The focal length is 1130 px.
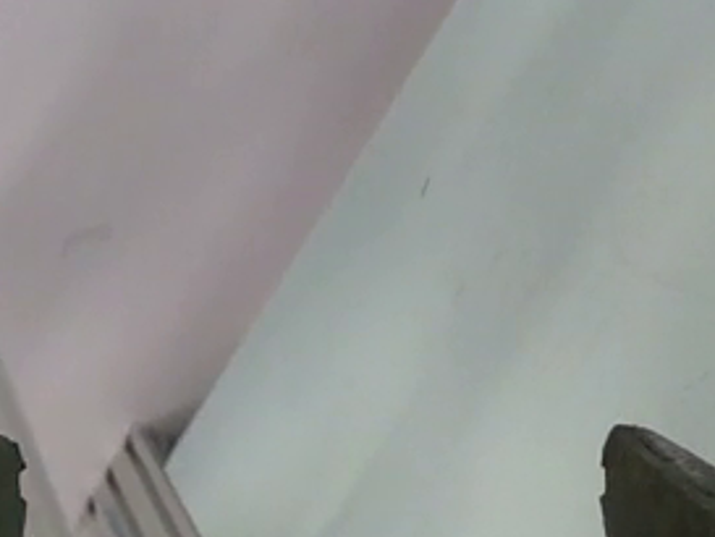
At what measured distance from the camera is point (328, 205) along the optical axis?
2.607 feet

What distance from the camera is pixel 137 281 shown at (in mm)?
831

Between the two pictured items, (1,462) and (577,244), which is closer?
(1,462)

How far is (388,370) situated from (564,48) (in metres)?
0.216

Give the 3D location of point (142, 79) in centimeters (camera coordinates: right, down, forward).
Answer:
(-14.8, -12.9, 77.4)

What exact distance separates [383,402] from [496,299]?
9.4 cm

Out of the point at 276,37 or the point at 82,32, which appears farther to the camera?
the point at 276,37

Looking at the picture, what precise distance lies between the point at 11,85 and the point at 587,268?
394 mm

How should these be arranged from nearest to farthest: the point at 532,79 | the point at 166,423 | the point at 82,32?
the point at 532,79 → the point at 82,32 → the point at 166,423

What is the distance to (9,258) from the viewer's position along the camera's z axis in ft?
2.564

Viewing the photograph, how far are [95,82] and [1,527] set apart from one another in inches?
25.92

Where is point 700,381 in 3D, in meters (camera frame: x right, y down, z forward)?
(0.153, 0.051, 0.507)

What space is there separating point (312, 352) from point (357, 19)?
0.254 metres

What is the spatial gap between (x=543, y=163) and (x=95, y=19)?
312 millimetres

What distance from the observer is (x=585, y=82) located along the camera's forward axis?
648 mm

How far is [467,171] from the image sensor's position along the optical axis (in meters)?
0.694

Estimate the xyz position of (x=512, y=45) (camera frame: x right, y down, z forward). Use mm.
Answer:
(95, -138, 712)

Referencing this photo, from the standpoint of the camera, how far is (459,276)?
0.660 m

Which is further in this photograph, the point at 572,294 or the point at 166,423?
the point at 166,423

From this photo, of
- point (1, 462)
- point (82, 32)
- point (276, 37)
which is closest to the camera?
point (1, 462)

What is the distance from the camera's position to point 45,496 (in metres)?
0.183

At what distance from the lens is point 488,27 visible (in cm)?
73.9

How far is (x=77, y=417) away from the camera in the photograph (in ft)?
2.802
